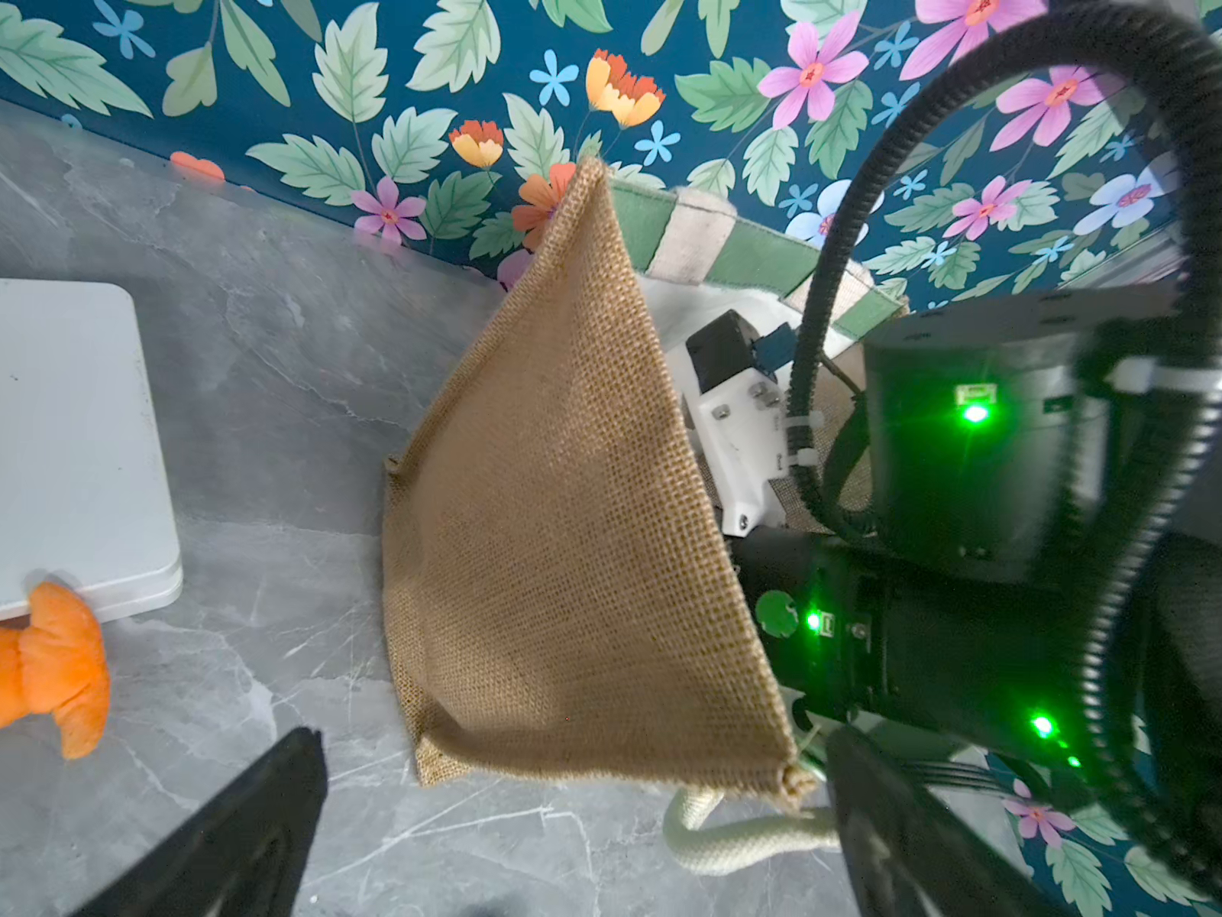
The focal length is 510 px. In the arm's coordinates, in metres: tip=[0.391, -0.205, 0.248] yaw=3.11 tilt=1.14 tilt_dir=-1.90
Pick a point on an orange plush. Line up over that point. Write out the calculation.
Orange plush: at (55, 679)
Spot straight below the gripper: (339, 797)
Offset right in the image: about -0.117 m
Offset up in the image: about 0.032 m
Image right, in the arm's axes = (cos(yaw), sin(yaw)) = (cos(3.11), sin(3.11)) = (-1.000, 0.032)
Image up, in the arm's axes = (-sin(yaw), cos(yaw)) = (-0.032, -1.000)
Move = offset right * image right + offset up * image up = -0.117 * (-1.000, 0.032) + 0.032 * (-0.032, -1.000) = (0.116, -0.036) m
Goal = tip + move = (0.391, -0.205) + (0.116, -0.036) = (0.507, -0.241) m
Distance to move = sqrt(0.116^2 + (-0.036)^2) = 0.121 m
Lined up already (within 0.02 m)? 0.121 >= 0.02, so no
